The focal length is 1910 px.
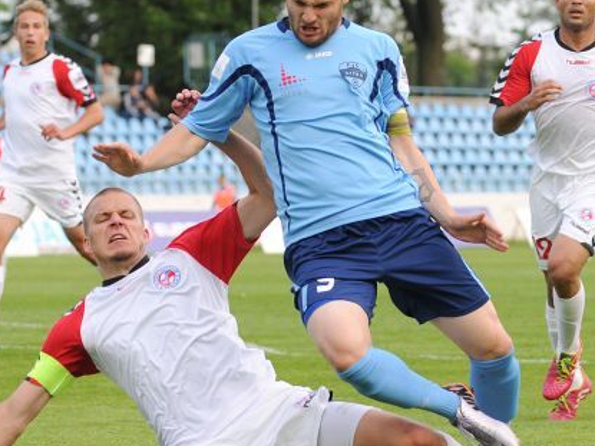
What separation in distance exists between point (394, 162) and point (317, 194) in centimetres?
40

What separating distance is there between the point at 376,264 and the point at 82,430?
306 cm

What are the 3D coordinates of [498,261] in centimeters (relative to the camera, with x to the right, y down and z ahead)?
(326, 63, 3089)

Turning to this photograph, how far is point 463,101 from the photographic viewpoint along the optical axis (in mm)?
47379

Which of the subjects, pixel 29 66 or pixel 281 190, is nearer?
pixel 281 190

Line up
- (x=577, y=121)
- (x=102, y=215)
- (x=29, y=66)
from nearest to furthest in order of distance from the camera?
(x=102, y=215), (x=577, y=121), (x=29, y=66)

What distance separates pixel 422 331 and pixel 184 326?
9.32 m

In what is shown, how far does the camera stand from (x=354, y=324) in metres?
6.97

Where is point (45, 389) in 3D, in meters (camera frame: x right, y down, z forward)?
(-0.93, 0.61, 7.05)

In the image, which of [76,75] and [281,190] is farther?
[76,75]

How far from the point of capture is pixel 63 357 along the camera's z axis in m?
7.10

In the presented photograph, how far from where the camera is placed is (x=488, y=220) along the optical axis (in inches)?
280

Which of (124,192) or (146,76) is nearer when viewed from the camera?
(124,192)

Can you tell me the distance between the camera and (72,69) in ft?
46.8

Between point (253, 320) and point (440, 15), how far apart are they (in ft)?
131

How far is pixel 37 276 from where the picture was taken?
26489 mm

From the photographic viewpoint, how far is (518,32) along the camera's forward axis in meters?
61.2

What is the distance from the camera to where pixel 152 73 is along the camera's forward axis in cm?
5515

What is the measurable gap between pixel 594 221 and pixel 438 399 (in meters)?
4.30

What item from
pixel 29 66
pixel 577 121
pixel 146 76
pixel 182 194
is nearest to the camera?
pixel 577 121

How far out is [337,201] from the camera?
728 centimetres

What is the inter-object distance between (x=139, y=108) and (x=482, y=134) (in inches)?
361

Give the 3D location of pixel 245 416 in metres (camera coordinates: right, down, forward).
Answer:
(-0.19, 0.71, 6.99)
